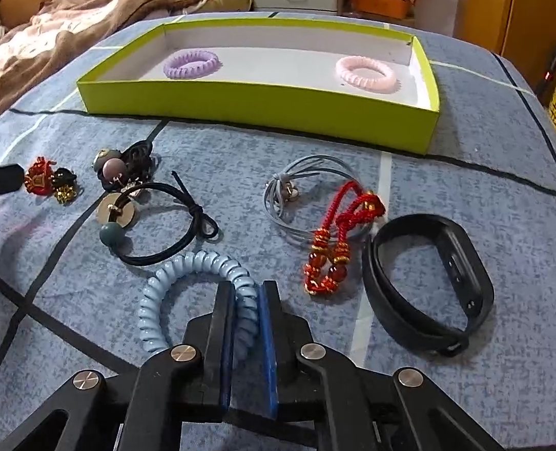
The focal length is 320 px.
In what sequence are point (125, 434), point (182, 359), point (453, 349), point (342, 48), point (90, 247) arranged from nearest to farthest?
point (125, 434), point (182, 359), point (453, 349), point (90, 247), point (342, 48)

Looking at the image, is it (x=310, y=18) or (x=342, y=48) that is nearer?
(x=342, y=48)

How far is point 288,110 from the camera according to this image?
183 millimetres

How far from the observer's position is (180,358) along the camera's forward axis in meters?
0.072

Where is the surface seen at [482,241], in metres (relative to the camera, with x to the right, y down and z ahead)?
(0.109, 0.010, 0.142)

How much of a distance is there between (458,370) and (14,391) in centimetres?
19.8

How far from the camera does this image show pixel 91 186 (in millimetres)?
178

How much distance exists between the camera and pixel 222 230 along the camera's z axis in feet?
0.503

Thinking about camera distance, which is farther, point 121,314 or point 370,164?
point 370,164

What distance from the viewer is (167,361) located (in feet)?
0.231

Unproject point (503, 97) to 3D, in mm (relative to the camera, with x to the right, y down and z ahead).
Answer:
(227, -121, 234)

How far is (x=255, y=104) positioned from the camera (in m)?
0.186

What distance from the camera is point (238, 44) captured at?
0.295m

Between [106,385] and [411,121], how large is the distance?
0.186 meters

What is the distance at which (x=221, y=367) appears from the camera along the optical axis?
0.237 feet

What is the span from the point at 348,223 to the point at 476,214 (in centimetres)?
8.1

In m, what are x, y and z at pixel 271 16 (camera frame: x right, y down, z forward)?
(-0.002, -0.288, 0.367)

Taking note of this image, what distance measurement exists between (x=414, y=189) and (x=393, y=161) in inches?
0.93

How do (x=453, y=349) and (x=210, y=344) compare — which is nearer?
(x=210, y=344)

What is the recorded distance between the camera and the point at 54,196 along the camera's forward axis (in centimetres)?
17.3

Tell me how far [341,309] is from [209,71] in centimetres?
23.1

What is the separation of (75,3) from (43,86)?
1599mm

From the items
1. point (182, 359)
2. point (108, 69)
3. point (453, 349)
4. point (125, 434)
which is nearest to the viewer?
point (125, 434)
